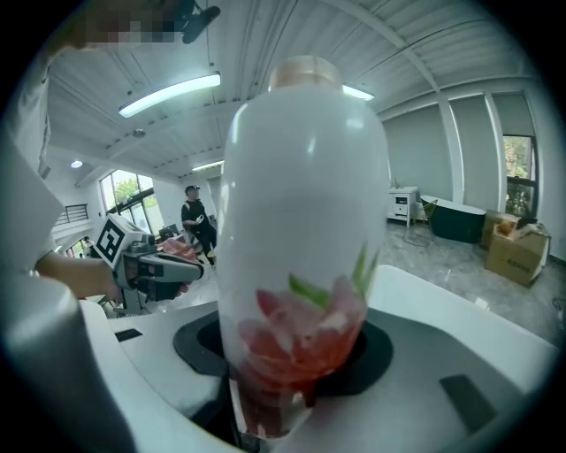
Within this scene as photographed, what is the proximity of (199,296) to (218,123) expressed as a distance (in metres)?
3.351

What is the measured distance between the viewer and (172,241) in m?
2.708

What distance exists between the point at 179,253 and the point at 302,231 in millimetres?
3215

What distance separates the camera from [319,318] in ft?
0.276

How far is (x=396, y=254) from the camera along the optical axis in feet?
5.588

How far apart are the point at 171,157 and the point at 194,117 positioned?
1951 millimetres

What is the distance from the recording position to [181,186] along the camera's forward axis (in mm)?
4662

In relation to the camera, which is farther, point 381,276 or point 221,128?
point 221,128

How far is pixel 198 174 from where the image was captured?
15.880ft

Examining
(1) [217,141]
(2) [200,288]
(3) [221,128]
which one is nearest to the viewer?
(2) [200,288]

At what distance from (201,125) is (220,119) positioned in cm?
42.5

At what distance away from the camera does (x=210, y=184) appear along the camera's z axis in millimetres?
5110

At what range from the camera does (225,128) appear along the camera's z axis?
2.550 metres

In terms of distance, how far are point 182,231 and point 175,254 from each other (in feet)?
9.461

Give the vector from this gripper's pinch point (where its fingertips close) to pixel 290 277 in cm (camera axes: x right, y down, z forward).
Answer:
(1.1, -2.0, -2.2)

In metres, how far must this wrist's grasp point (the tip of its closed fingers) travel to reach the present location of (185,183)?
6.450

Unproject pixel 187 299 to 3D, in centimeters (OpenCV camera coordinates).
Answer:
(-155.9, 116.7, 171.7)

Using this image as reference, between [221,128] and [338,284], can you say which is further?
[221,128]

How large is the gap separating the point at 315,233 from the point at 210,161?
510.5cm

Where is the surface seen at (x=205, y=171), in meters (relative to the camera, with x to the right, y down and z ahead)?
(-3.297, -2.372, 4.919)

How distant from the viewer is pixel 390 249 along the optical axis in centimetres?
188.5

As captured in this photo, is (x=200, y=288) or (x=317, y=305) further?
(x=200, y=288)

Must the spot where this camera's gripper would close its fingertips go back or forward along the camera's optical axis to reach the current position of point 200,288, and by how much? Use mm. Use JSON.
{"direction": "forward", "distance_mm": 1861}

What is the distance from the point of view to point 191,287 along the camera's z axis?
2.025 meters

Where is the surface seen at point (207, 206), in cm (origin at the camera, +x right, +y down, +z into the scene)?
(-325.0, -88.2, 519.3)

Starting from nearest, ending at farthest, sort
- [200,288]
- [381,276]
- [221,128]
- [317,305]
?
[317,305], [381,276], [200,288], [221,128]

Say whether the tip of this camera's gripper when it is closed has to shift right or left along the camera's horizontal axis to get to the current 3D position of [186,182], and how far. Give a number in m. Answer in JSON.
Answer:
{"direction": "left", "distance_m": 4.079}
